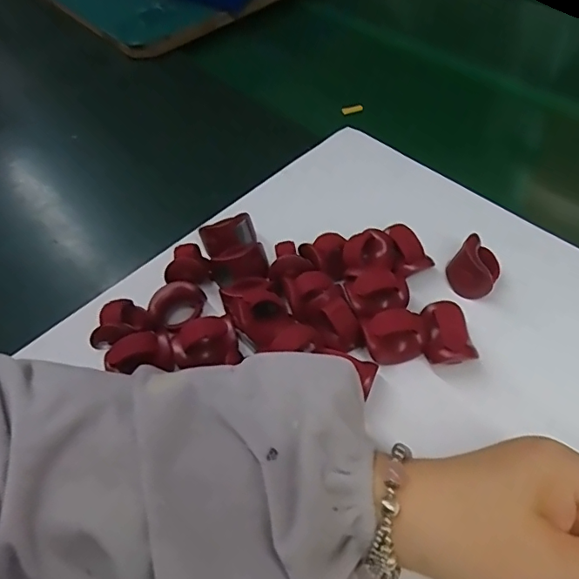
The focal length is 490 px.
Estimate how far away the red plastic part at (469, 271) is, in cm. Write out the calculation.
Endpoints: (489, 249), (456, 293)
Real size ~ 3.8 cm
Apparent size = sqrt((489 - 456)**2 + (293 - 249)**2) = 55 px
Depth = focal length * real size / apparent size = 490 * 3.8 / 55 = 33.9 cm
